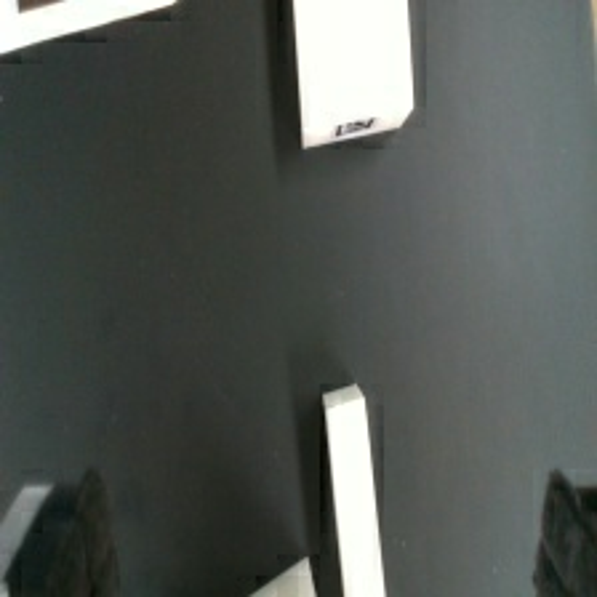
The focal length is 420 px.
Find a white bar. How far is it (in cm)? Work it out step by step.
Position in the image: (350, 443)
Edge pixels: (333, 495), (373, 490)
Apparent size = √((373 - 333)² + (495 - 490)²) = 40 px
Physical size ≈ 2.1 cm
Distance from the camera = focal length × physical size / apparent size = 420 × 2.1 / 40 = 22.1 cm
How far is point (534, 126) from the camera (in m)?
0.252
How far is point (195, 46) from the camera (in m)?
0.248
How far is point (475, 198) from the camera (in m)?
0.252
